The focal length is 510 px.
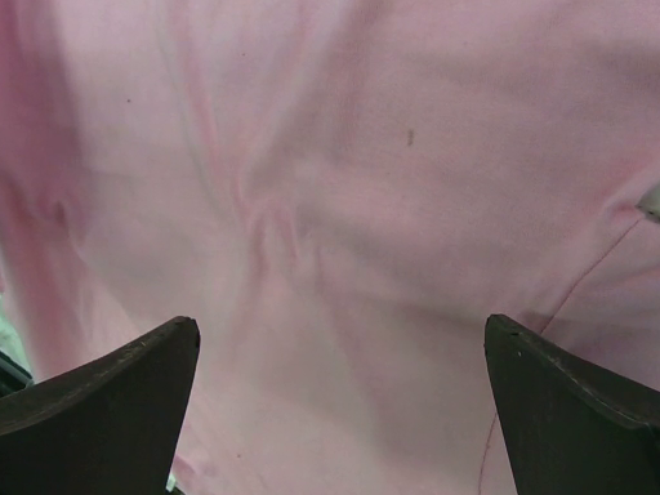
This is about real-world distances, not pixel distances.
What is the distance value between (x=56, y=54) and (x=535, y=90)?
256 mm

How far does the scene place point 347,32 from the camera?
0.168m

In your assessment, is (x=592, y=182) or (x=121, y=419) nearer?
(x=121, y=419)

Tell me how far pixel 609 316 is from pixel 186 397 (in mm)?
119

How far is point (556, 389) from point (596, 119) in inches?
2.96

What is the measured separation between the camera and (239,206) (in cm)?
21.7

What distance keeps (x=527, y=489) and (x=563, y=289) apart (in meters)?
0.058

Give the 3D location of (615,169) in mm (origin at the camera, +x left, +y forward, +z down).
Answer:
(-74, 127, -20)

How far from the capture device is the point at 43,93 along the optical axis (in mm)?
297

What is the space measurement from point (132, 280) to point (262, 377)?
10.1 cm

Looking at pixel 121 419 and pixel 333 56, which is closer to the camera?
pixel 121 419

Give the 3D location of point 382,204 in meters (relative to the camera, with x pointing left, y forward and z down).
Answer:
(-0.018, 0.174, -0.015)

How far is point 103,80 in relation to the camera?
259 mm

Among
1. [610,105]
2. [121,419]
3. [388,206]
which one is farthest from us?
[388,206]

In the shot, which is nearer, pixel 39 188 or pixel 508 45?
pixel 508 45

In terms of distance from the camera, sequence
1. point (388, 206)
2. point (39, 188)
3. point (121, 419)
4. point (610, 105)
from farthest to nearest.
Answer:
point (39, 188) > point (388, 206) > point (610, 105) > point (121, 419)

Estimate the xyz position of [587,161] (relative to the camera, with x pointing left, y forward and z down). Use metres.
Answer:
(-0.069, 0.131, -0.023)

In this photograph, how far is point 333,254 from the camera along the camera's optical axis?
0.630ft

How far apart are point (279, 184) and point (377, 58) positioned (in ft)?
0.206

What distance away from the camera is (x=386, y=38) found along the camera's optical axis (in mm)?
160

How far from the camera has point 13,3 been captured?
29.3 cm

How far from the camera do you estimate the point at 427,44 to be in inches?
5.99

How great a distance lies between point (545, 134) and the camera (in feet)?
0.448
